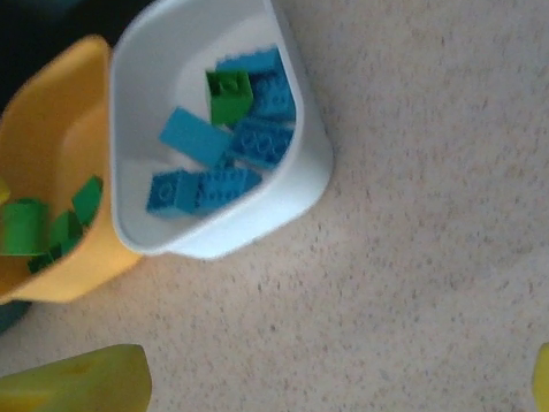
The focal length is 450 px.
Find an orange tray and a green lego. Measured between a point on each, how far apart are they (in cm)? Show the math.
Orange tray: at (51, 139), depth ≈ 48.6 cm
Green lego: at (230, 90), depth ≈ 35.3 cm
Gap in the image plane ≈ 22.7 cm
Depth gap = 48.6 − 35.3 = 13.3 cm
Distance = √(gap in the image plane² + depth gap²) = √(22.7² + 13.3²) = 26.3 cm
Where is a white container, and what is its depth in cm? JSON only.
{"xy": [220, 13], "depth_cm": 40.9}
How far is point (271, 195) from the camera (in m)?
0.269
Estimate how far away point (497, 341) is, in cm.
23.5
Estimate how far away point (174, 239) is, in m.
0.281
